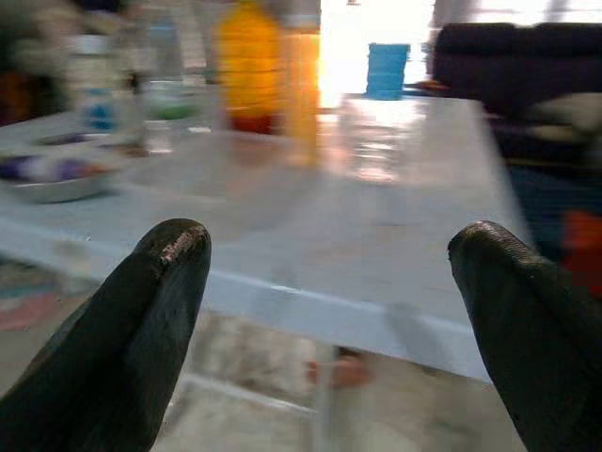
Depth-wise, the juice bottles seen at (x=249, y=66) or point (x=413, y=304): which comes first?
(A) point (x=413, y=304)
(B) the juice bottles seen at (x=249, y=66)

A

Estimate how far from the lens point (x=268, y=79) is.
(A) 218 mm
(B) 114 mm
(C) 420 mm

C

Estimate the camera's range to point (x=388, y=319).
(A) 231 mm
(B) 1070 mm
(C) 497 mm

A

